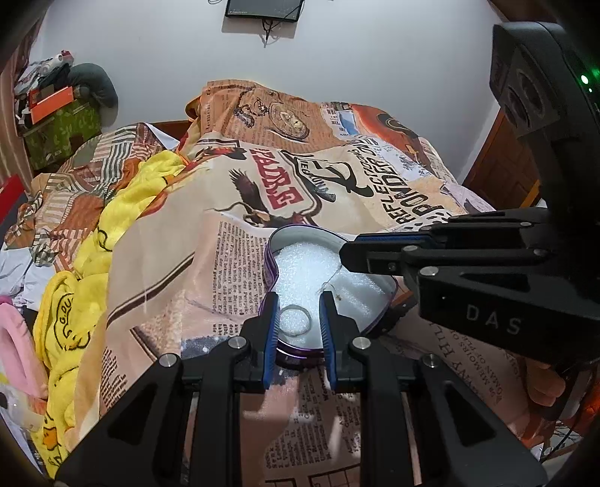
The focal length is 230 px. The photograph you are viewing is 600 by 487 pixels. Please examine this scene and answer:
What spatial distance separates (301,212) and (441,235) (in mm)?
162

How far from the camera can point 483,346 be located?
0.113 meters

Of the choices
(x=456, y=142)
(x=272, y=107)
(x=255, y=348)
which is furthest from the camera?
(x=456, y=142)

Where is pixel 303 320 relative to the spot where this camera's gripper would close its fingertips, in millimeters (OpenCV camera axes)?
(2, 14, 7)

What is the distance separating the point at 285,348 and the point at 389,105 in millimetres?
1701

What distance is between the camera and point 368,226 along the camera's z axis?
263mm

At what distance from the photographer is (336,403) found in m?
0.115

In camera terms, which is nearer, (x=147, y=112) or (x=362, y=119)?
(x=362, y=119)

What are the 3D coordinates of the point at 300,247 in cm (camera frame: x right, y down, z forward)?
(0.0, 0.4, 17.9)

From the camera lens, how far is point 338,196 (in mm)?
278

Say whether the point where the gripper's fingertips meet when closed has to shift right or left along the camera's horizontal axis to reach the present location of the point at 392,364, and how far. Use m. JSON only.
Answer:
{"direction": "right", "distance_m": 0.031}

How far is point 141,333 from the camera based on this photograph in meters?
0.142

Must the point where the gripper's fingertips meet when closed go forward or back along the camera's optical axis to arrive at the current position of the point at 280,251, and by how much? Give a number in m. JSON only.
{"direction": "forward", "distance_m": 0.043}

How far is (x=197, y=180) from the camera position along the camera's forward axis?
8.92 inches

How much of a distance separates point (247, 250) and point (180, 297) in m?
0.069

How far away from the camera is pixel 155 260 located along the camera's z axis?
183 mm

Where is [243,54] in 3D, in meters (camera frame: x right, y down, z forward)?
(-0.325, -1.065, 0.959)

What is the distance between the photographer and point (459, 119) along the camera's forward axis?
1412 mm

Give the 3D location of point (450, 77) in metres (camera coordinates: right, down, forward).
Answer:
(1.139, -1.249, 1.128)

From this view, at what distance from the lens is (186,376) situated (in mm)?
61

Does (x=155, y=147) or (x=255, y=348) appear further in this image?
(x=155, y=147)

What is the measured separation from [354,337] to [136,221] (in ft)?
0.806

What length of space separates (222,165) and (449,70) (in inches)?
74.35

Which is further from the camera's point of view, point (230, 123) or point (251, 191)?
point (230, 123)

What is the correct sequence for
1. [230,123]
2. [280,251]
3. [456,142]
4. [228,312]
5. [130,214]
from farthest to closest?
[456,142] → [230,123] → [130,214] → [280,251] → [228,312]

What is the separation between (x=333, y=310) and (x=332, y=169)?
24.6 cm

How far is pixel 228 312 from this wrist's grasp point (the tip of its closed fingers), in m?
0.057
